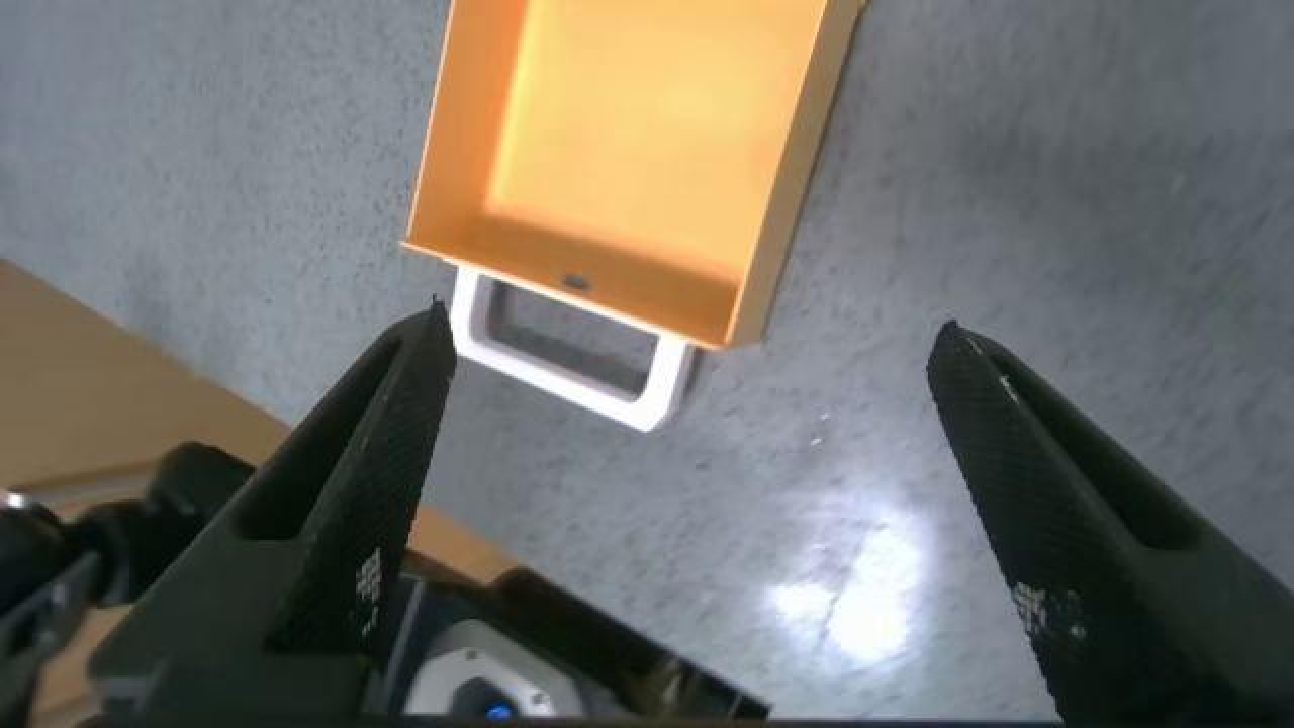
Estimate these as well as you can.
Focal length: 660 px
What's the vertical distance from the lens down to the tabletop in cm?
33.8 cm.

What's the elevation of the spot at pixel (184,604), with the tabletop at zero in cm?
29.8 cm.

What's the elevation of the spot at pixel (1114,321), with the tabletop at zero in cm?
0.0 cm.

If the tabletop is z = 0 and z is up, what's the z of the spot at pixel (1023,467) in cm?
23.2 cm.

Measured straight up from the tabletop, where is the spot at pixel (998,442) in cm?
22.6 cm.

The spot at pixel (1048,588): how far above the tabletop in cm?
23.8 cm.

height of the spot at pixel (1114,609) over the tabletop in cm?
25.0 cm.

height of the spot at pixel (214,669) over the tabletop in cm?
30.0 cm.

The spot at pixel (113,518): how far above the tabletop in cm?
5.6 cm.

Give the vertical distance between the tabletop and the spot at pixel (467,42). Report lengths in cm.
4.5 cm.

